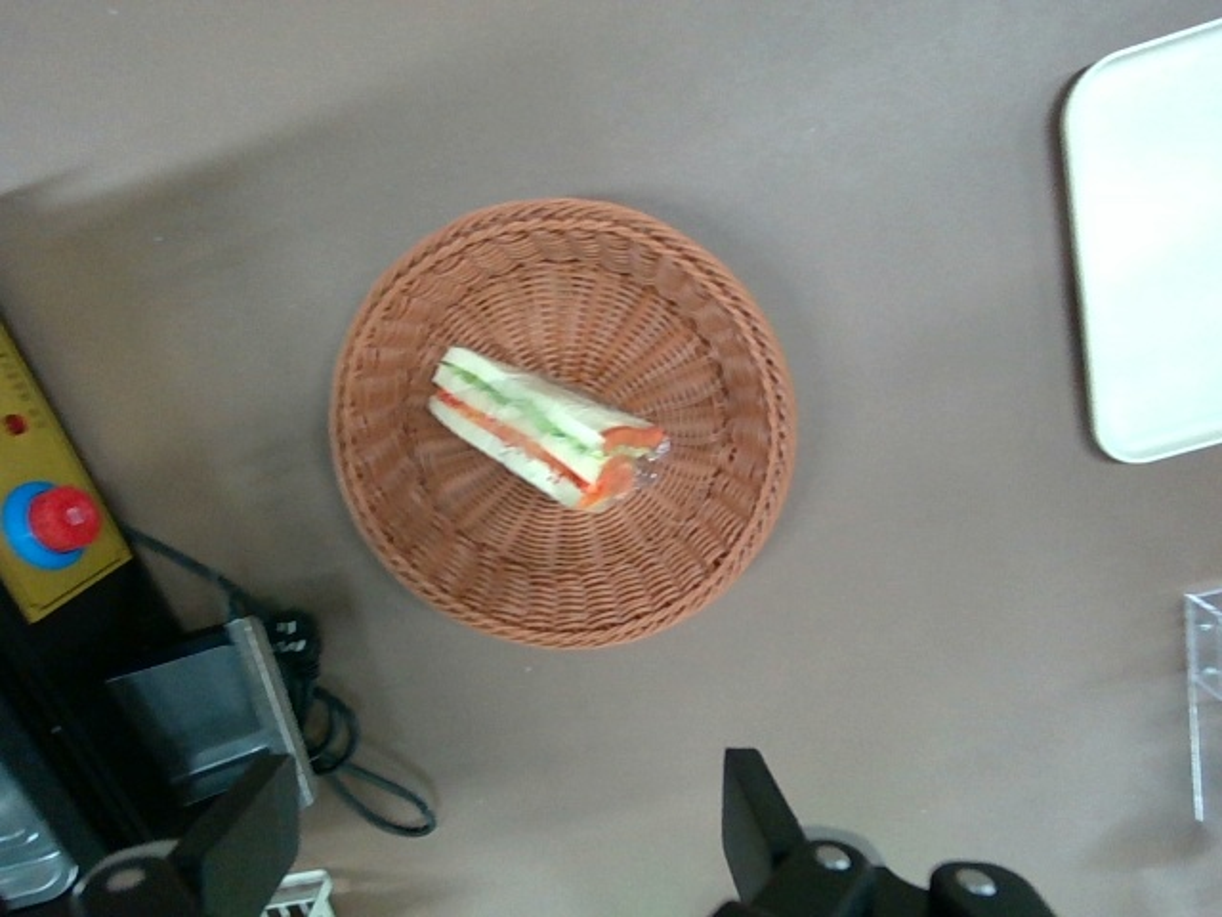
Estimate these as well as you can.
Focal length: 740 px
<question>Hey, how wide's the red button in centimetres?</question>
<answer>4.5</answer>
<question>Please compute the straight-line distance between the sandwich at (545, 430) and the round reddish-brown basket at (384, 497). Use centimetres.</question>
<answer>14.6</answer>
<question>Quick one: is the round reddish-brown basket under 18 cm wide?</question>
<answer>no</answer>
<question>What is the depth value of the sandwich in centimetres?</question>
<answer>41.6</answer>
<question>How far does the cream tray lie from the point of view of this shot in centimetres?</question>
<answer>47.9</answer>
